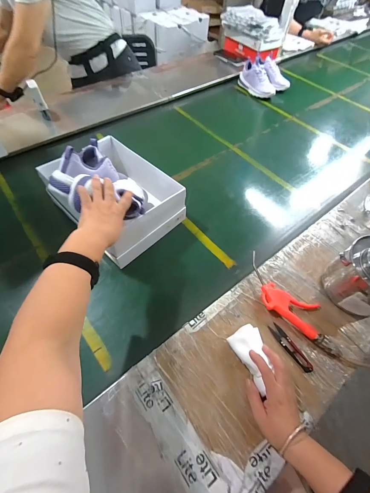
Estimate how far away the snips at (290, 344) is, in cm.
46.8
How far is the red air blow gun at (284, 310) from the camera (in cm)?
50.6
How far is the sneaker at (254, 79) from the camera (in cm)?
107.7
